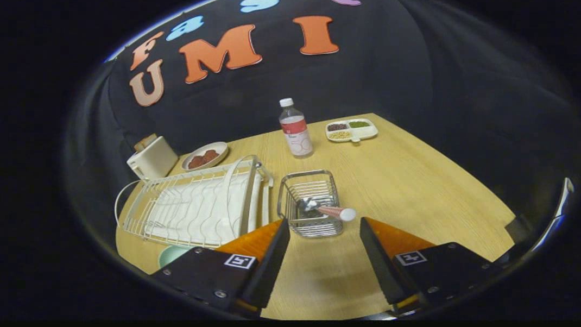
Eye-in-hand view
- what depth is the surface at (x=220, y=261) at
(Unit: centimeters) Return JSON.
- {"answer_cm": 8}
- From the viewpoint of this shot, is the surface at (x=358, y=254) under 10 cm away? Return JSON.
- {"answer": false}
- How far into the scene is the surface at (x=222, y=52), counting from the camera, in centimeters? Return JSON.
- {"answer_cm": 57}
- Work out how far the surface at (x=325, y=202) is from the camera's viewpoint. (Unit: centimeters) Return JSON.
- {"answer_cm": 32}
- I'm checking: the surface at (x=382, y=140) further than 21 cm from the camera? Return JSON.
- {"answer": true}
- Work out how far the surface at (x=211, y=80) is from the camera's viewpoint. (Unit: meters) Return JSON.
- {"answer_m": 0.65}
